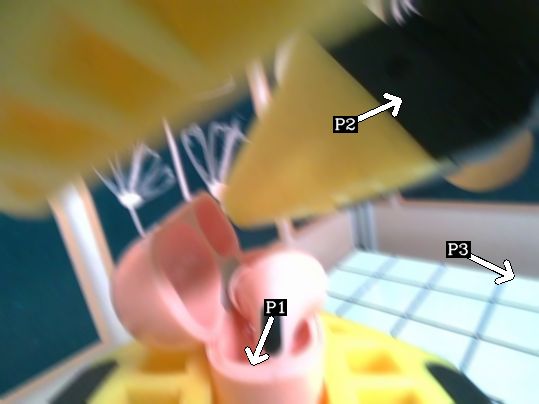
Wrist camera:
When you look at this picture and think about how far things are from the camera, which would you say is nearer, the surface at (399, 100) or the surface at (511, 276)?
surface at (399, 100)
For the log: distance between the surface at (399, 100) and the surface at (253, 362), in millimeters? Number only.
72
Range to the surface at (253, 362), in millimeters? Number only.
58
